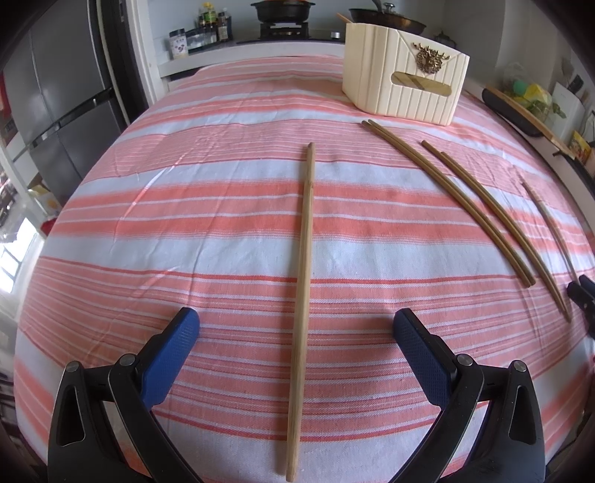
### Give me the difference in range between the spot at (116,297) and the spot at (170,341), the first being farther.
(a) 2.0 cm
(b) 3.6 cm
(b) 3.6 cm

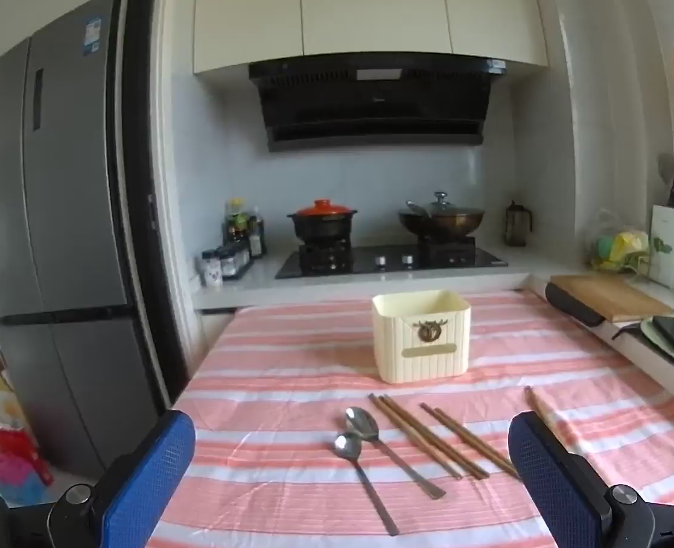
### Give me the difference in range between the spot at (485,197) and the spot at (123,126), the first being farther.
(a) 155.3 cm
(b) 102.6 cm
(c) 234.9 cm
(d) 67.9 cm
(d) 67.9 cm

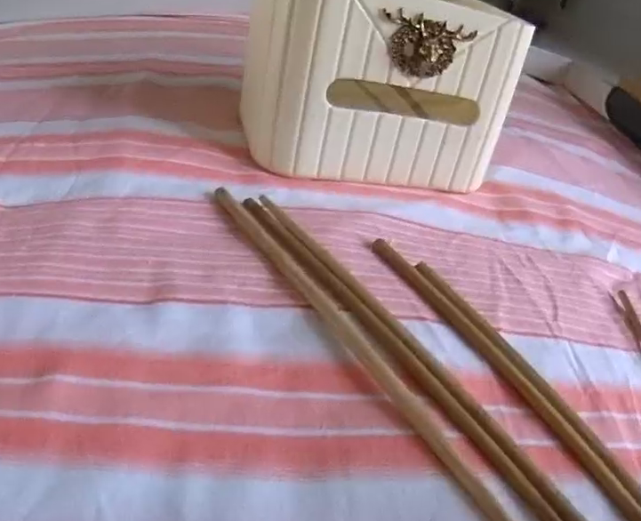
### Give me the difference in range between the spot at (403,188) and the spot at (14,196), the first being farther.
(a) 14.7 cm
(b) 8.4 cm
(b) 8.4 cm

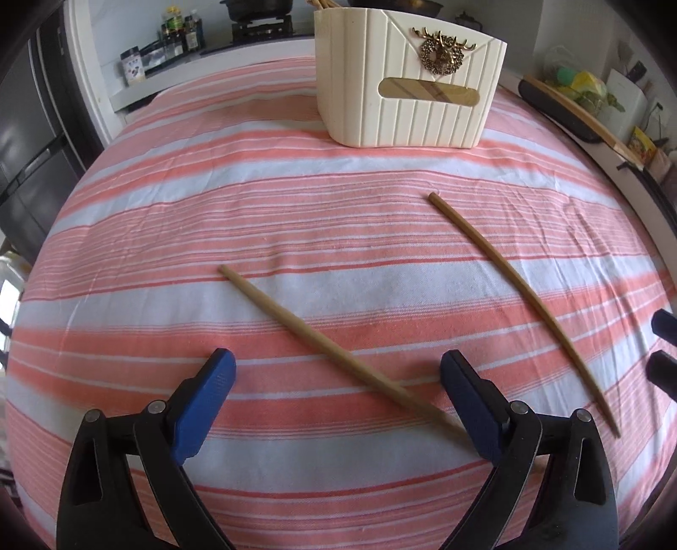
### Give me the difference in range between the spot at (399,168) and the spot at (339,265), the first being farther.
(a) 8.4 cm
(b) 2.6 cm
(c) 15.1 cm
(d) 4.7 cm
(d) 4.7 cm

